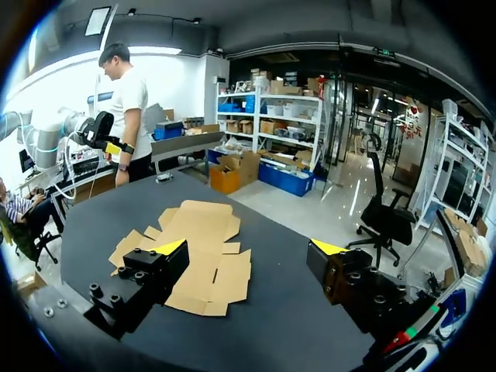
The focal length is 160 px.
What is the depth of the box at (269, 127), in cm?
275.7
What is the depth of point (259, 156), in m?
2.540
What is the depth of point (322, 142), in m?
2.317
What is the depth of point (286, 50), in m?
2.426
